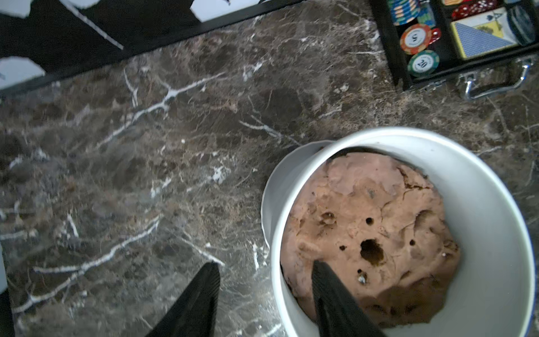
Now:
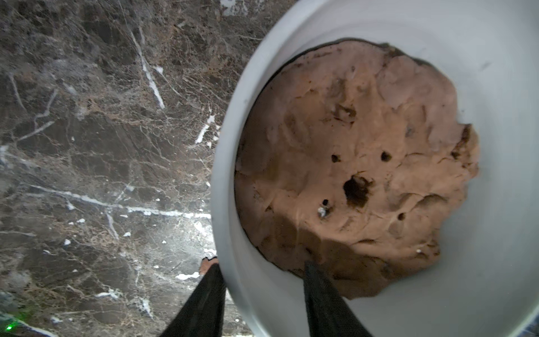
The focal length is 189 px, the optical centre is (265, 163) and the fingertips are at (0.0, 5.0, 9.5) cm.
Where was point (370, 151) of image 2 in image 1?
[358, 228]
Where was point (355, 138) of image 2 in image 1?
[344, 229]
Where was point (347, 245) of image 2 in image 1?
[395, 286]
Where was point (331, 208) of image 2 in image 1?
[366, 273]
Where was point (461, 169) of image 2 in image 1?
[420, 191]
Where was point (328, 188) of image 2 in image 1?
[353, 265]
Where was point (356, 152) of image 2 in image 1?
[351, 235]
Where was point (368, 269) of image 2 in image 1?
[423, 292]
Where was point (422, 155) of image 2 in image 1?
[390, 203]
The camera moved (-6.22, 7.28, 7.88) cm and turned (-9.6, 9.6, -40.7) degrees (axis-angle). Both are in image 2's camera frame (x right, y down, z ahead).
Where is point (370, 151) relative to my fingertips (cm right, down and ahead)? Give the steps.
Same point in image 1: (358, 228)
Lens distortion: small
With the camera's turn undone = (358, 228) rotated by (9.6, -9.6, 40.7) degrees = (273, 224)
Disparity in x = 273 - 370 = -97 px
Pixels from centre = 273 - 265 = 8 px
Depth = (focal length · move right - pixels from centre · move ahead) / disparity = (189 · (-6.22) - 8 · 7.88) / (-97) = (-1175.58 - 63.04) / (-97) = -1238.62 / (-97) = 12.8 cm
Right of the camera = (x - centre x) · depth / focal length = (370 - 265) · 12.8 / 189 = 7.1 cm
Down from the camera = (y - centre y) · depth / focal length = (151 - 163) · 12.8 / 189 = -0.8 cm
Offset = (right, down, depth) - fingertips = (7.1, -0.8, 12.8) - (0.0, 5.0, 9.5) = (7.1, -5.8, 3.3) cm
Between the fingers? no
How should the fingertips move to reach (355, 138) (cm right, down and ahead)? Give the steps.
Same point in image 1: (344, 229)
Lens distortion: small
With the camera's turn undone = (344, 229) rotated by (9.6, -9.6, 40.7) degrees = (263, 218)
Disparity in x = 263 - 355 = -92 px
Pixels from centre = 263 - 265 = -2 px
Depth = (focal length · move right - pixels from centre · move ahead) / disparity = (189 · (-6.22) - (-2) · 7.88) / (-92) = (-1175.58 - (-15.76)) / (-92) = -1159.82 / (-92) = 12.6 cm
Right of the camera = (x - centre x) · depth / focal length = (355 - 265) · 12.6 / 189 = 6.0 cm
Down from the camera = (y - centre y) · depth / focal length = (138 - 163) · 12.6 / 189 = -1.7 cm
Offset = (right, down, depth) - fingertips = (6.0, -1.7, 12.6) - (0.0, 5.0, 9.5) = (6.0, -6.7, 3.1) cm
Between the fingers? no
